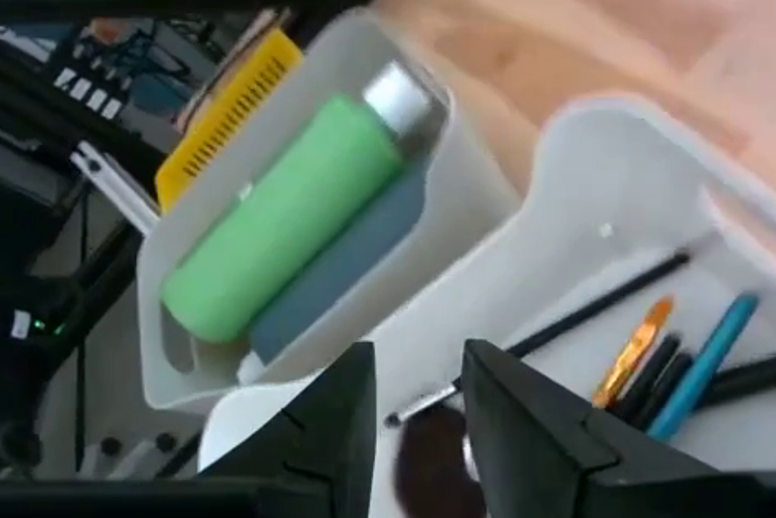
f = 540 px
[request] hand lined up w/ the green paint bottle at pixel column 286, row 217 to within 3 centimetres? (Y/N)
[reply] N
